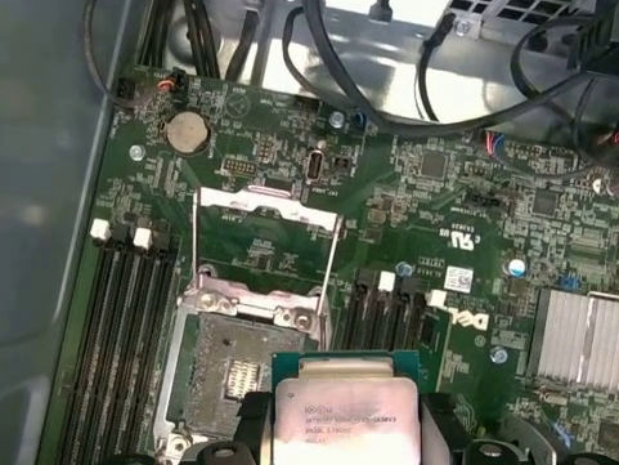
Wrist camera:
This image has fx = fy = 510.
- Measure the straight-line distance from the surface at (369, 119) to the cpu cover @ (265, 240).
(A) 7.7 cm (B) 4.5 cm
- (A)
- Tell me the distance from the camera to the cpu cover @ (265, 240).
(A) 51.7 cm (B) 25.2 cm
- (B)
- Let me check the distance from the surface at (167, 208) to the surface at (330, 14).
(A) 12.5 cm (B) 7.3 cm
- (A)
